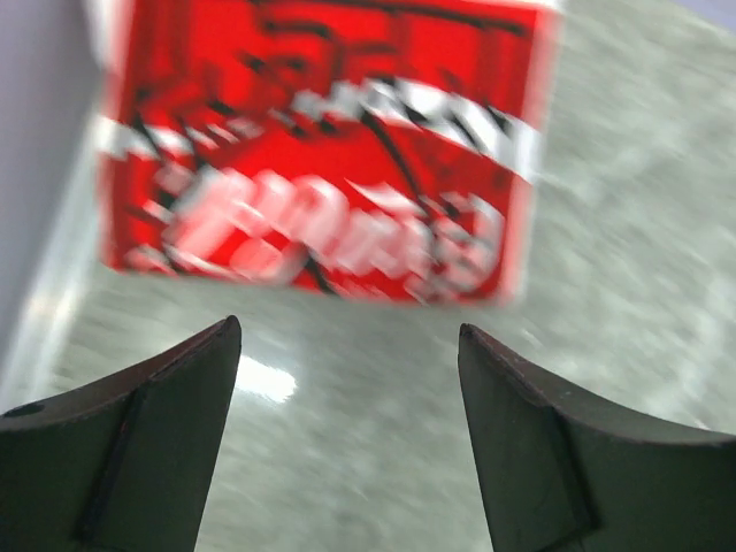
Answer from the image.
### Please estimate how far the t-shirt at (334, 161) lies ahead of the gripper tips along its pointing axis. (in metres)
0.159 metres

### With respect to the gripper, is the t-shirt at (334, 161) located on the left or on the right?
left

